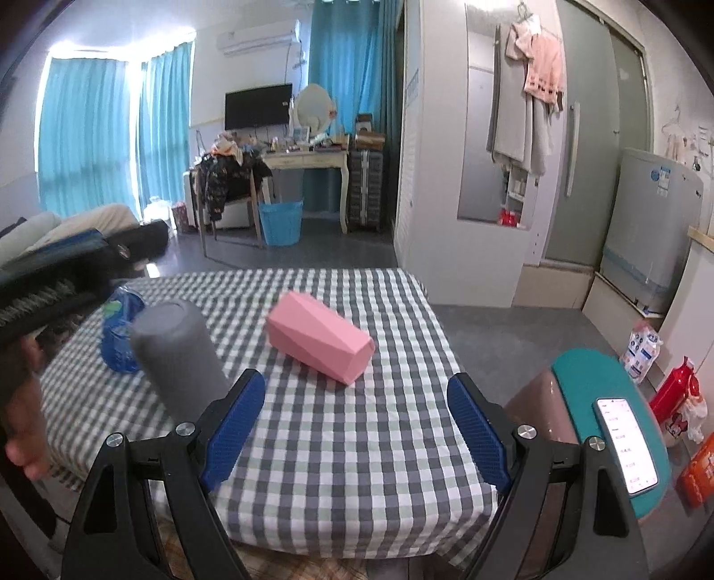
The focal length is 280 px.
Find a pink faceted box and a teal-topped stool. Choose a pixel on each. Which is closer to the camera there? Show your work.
Pink faceted box: at (303, 329), depth ~ 25.3 cm
Teal-topped stool: at (556, 401), depth ~ 28.5 cm
Depths: 25.3 < 28.5
Answer: pink faceted box
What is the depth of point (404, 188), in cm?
154.5
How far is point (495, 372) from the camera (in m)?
0.966
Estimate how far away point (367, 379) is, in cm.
27.0
